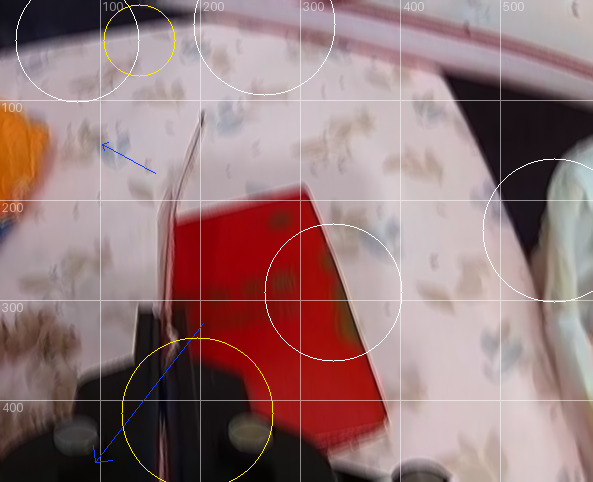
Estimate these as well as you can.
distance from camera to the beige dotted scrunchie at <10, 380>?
About 22.8 cm.

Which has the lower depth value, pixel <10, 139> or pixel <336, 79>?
Pixel <10, 139>.

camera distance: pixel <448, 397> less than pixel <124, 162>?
Yes.

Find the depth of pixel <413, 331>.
About 24.2 cm.

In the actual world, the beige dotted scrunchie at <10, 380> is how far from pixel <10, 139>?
About 14.3 cm.

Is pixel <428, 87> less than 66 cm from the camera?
Yes.

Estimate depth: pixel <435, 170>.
About 29.5 cm.

